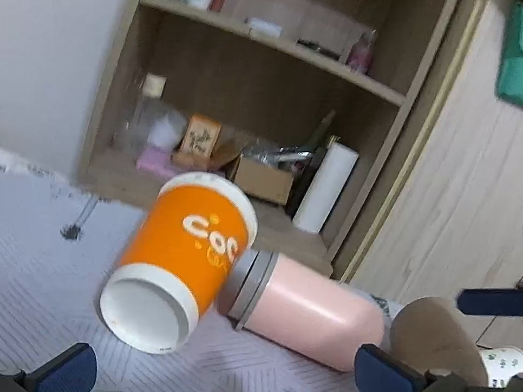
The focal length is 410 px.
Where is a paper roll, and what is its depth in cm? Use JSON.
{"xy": [325, 190], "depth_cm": 75.3}
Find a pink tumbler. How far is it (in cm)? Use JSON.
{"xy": [303, 306], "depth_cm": 28.6}
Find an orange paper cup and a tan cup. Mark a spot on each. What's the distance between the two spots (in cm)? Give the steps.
Orange paper cup: pixel (181, 266), depth ≈ 24.2 cm
Tan cup: pixel (441, 339), depth ≈ 27.8 cm
Difference in the image plane ≈ 20.5 cm
Depth difference = 27.8 − 24.2 = 3.6 cm
Straight-line distance = √(difference in the image plane² + depth difference²) = √(20.5² + 3.6²) = 20.8 cm
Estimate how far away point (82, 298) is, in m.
0.27
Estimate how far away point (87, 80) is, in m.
0.92
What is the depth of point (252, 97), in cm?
87.2
